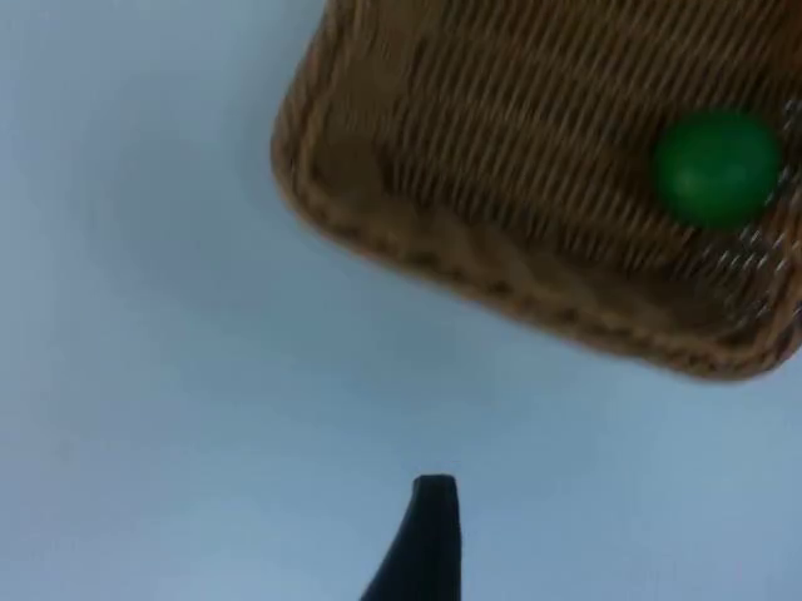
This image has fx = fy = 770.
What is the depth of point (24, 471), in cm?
32.4
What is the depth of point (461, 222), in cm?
29.8
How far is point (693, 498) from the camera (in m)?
0.316
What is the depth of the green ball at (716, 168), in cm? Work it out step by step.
Actual size ≈ 4.0 cm
Edges: (708, 227), (724, 111)
Size in the image = √((724 - 708)² + (227 - 111)²) = 117 px
Distance from the camera = focal length × actual size / size in the image = 770 × 4.0 / 117 = 26.3 cm
